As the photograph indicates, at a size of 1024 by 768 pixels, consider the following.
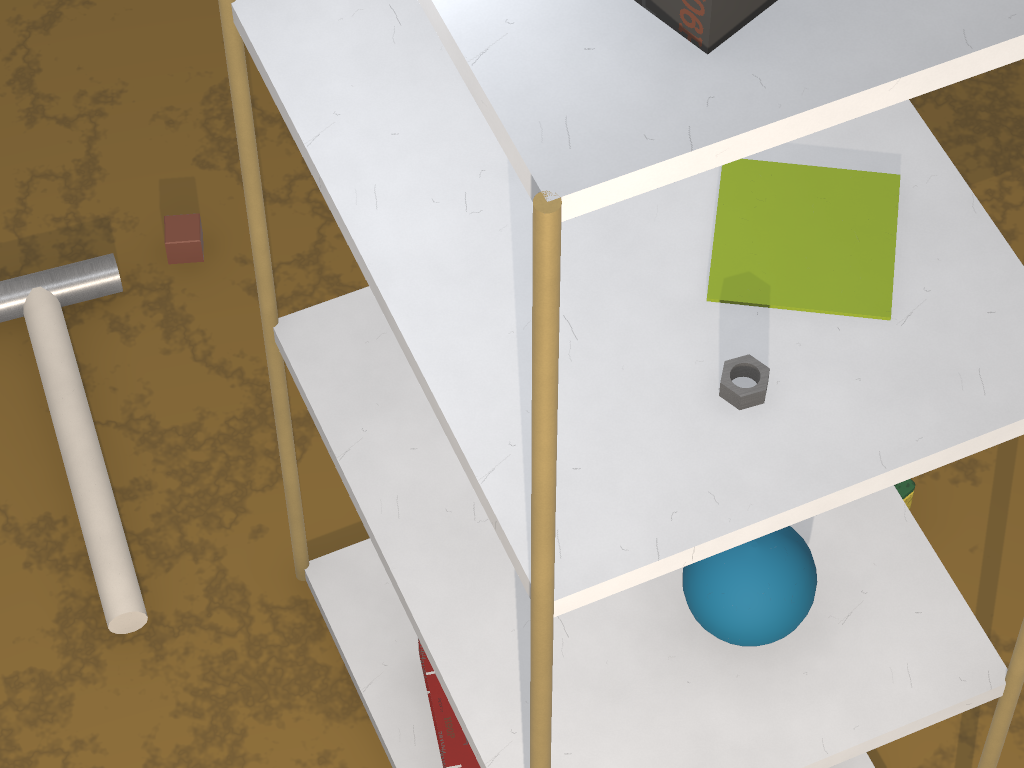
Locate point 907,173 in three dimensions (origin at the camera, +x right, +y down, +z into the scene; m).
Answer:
(0.176, -0.093, 1.204)

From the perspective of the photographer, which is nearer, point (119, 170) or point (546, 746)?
point (546, 746)

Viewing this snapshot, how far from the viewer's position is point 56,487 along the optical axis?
1.74m

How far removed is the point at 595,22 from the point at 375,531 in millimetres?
540

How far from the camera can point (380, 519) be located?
1.41 metres

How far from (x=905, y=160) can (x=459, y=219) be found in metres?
0.20

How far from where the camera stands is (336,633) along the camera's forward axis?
5.458ft

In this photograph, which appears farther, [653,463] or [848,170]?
[848,170]

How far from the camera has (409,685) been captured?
5.391 ft

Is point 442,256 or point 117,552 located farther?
point 117,552

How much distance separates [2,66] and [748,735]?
872 millimetres

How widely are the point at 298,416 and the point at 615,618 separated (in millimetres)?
452

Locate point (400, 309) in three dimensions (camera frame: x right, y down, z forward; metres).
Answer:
(-0.048, -0.032, 1.163)

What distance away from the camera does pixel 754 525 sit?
1.10 m

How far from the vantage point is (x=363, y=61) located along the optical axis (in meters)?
1.24

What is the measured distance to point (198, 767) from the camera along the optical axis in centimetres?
162.7

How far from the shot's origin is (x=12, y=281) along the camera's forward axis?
1.80 metres
